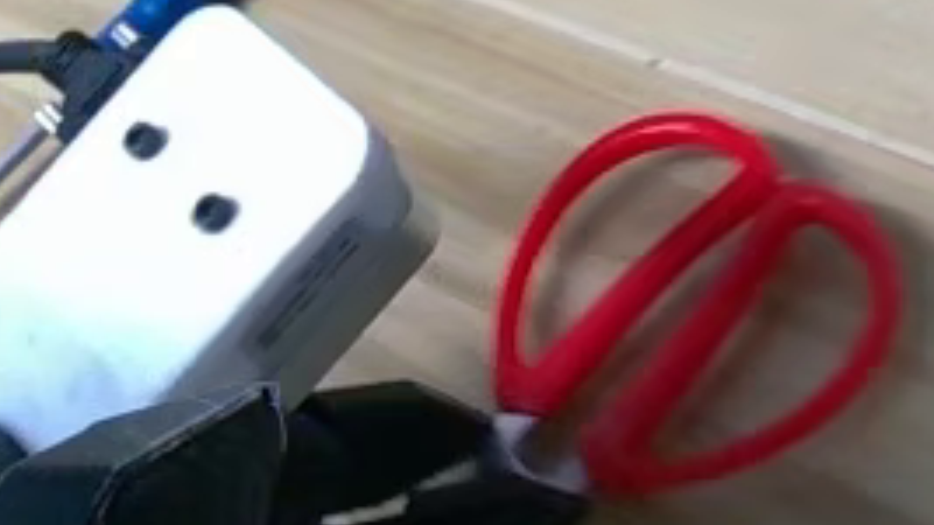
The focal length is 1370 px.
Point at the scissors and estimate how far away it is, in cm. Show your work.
Position in the image: (764, 208)
Edges: (572, 485), (784, 172)
Size in pixels = sqrt((784 - 572)^2 + (485 - 172)^2) = 378 px
Real size ≈ 8.6 cm
Distance from the camera = focal length * real size / size in pixels = 1370 * 8.6 / 378 = 31.2 cm
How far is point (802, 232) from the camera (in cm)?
31.3
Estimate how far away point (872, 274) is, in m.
0.295
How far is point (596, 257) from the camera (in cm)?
32.2
